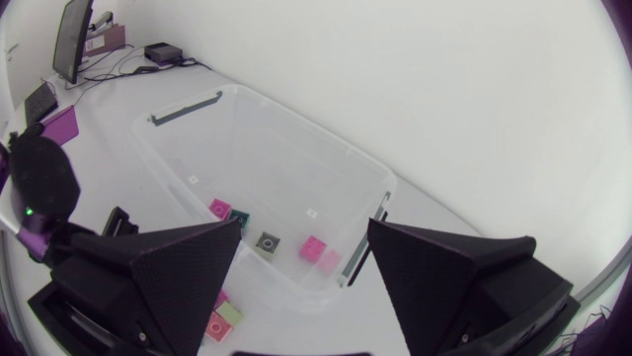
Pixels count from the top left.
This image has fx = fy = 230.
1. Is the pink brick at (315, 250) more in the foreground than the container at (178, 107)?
No.
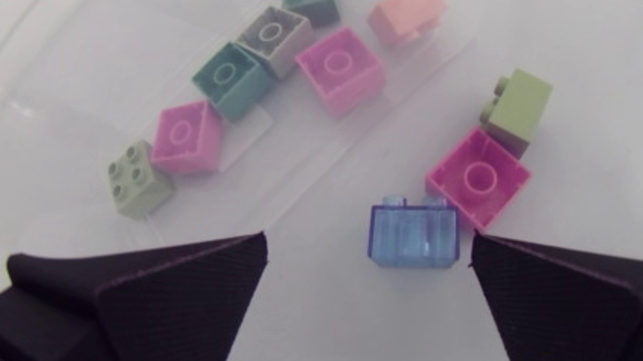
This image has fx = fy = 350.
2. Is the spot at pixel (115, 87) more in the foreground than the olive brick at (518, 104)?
No.
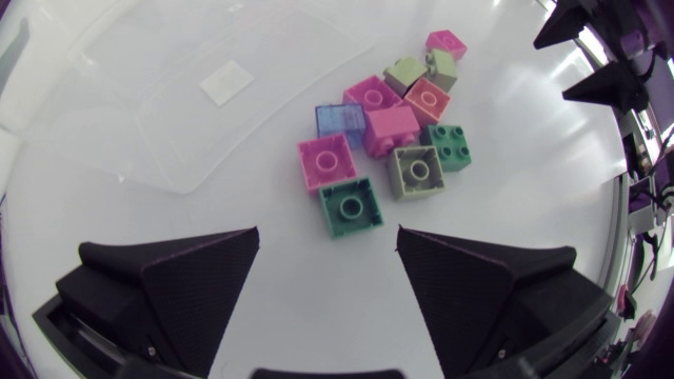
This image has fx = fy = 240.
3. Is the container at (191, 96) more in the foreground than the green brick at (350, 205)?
No.
